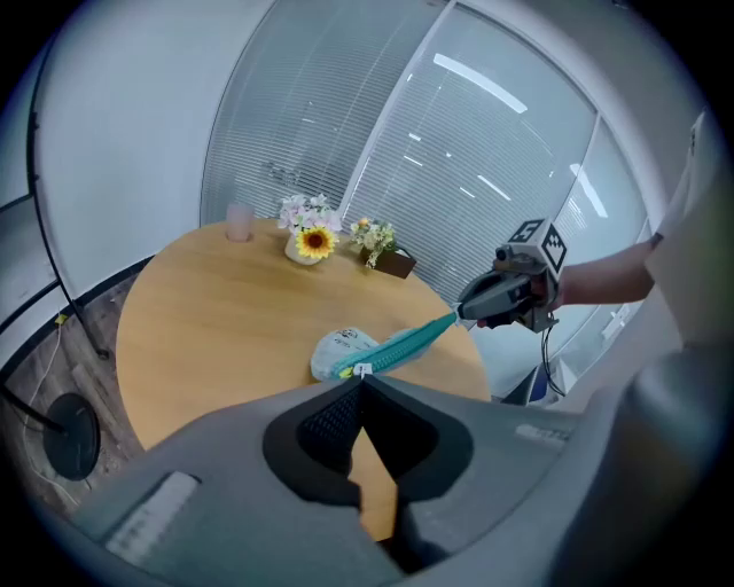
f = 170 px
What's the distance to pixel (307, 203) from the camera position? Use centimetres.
43.8 cm.

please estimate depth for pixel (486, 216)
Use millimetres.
802 mm.

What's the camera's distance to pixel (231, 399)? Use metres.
0.170 m.

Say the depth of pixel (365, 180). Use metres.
0.829 m.

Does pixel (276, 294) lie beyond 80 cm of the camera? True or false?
False.

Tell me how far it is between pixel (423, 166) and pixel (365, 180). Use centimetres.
31.4 cm.

